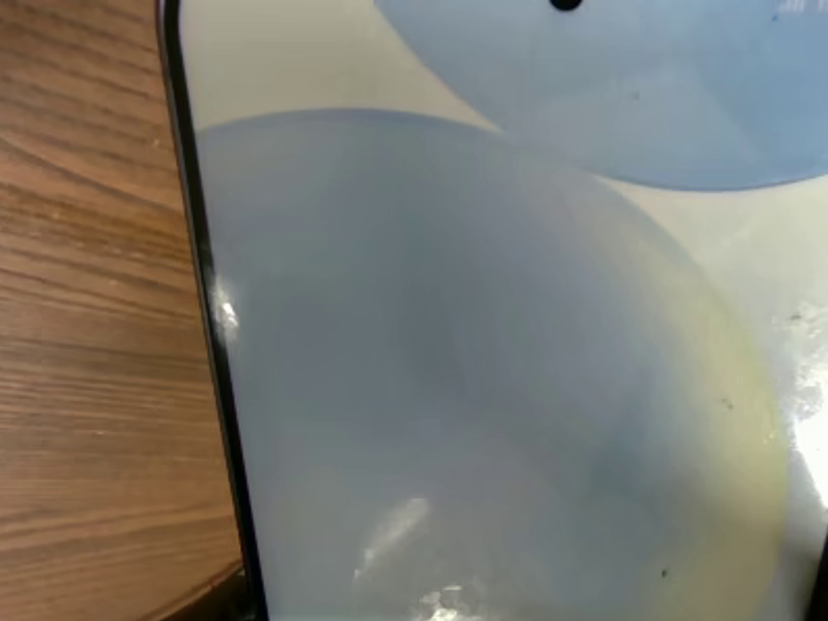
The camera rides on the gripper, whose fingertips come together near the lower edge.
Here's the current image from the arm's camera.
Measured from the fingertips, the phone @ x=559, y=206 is 5.7 cm away.
